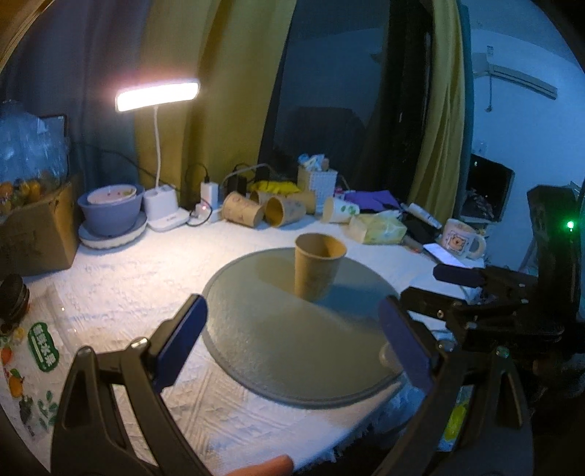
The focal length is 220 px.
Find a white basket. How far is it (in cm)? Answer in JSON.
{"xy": [321, 182], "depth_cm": 65.5}
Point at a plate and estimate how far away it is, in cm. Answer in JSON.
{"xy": [124, 238], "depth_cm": 35.0}
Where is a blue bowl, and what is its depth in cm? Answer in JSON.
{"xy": [106, 219], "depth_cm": 32.3}
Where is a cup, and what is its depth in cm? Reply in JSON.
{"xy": [460, 237], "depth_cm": 46.3}
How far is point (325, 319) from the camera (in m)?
0.286
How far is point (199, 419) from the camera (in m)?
0.141
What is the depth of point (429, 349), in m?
0.065
